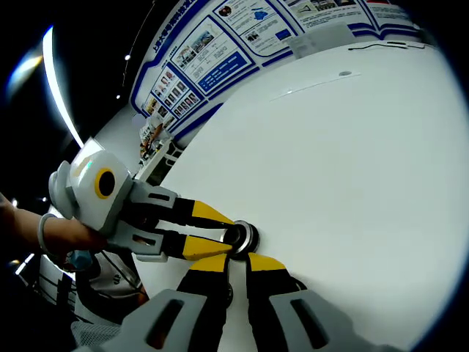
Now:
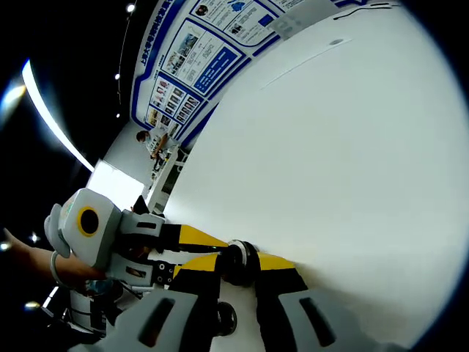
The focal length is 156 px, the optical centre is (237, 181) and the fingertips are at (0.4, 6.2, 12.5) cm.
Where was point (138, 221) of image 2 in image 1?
[150, 192]
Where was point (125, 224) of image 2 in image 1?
[136, 193]
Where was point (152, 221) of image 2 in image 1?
[165, 194]
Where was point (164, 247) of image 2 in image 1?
[172, 220]
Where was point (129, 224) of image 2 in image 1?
[140, 194]
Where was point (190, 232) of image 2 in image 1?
[202, 208]
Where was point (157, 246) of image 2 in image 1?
[167, 217]
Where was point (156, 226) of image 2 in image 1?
[169, 198]
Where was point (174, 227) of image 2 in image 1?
[188, 202]
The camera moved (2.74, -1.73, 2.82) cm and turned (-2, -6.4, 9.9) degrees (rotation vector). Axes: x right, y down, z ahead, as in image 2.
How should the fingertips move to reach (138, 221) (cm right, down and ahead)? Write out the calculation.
Match in image 1: (150, 192)
Lens distortion: too large to triangulate
Depth by eye ≈ 13.7 cm
Right of the camera ≈ -10.4 cm
Down from the camera ≈ 4.2 cm
From the fingertips = (right, down, depth) − fingertips = (-10.4, 4.2, 13.7) − (0.4, 6.2, 12.5) = (-10.8, -2.0, 1.2) cm
Between the fingers? no
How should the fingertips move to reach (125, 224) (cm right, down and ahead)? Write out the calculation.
Match in image 1: (136, 193)
Lens distortion: too large to triangulate
Depth by eye ≈ 13.2 cm
Right of the camera ≈ -12.1 cm
Down from the camera ≈ 4.6 cm
From the fingertips = (right, down, depth) − fingertips = (-12.1, 4.6, 13.2) − (0.4, 6.2, 12.5) = (-12.5, -1.6, 0.7) cm
Between the fingers? no
